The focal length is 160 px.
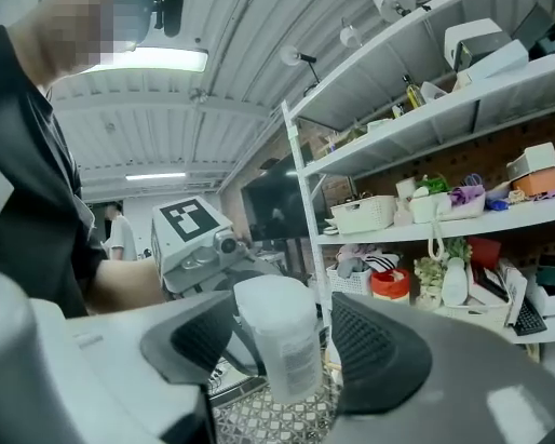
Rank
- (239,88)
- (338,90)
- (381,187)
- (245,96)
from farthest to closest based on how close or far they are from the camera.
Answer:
(245,96) > (239,88) > (381,187) > (338,90)

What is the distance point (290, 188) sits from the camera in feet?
4.302

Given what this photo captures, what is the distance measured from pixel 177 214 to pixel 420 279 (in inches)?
37.91

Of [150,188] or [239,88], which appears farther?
[150,188]

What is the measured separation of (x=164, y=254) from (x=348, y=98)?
1.195m

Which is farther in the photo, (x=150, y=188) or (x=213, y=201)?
(x=213, y=201)

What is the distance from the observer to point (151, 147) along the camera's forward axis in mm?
2277

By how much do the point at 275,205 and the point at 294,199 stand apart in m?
0.257

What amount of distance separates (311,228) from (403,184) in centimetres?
56.5

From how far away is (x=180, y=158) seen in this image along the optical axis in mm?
2960

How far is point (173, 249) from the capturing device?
0.437ft

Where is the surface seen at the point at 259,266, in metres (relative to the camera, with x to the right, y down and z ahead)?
(-0.021, 0.053, 0.191)

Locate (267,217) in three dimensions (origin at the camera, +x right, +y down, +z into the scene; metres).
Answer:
(-0.106, -0.044, 1.673)

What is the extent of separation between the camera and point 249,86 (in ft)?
5.337

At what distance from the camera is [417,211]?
53.2cm

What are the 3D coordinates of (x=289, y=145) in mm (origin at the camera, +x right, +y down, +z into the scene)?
(158, -979, 1949)

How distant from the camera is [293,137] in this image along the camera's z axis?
97.2cm

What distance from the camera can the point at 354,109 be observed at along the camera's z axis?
94.8cm

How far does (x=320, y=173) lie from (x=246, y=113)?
1.587 m

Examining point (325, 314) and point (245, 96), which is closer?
point (325, 314)

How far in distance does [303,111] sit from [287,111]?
0.374 ft

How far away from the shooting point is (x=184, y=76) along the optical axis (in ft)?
4.030

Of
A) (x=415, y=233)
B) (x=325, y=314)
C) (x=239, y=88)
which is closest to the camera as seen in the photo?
(x=415, y=233)
